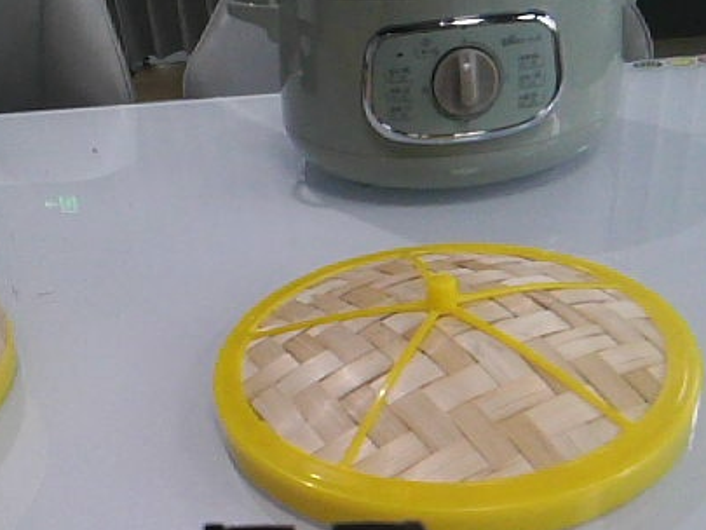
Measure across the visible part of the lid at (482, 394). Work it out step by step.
True size ~ 20.7 cm
Opposite edges: (217, 394), (698, 394)
Apparent size = 698 - 217 = 481 px
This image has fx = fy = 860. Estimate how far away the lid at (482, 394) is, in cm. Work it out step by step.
Depth = focal length * true size / apparent size = 860 * 20.7 / 481 = 37.0 cm
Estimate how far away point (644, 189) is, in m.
0.58
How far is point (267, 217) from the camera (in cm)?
60.8
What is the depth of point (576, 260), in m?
0.46
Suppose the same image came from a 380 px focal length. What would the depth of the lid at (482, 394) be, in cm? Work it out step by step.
Depth = focal length * true size / apparent size = 380 * 20.7 / 481 = 16.4 cm
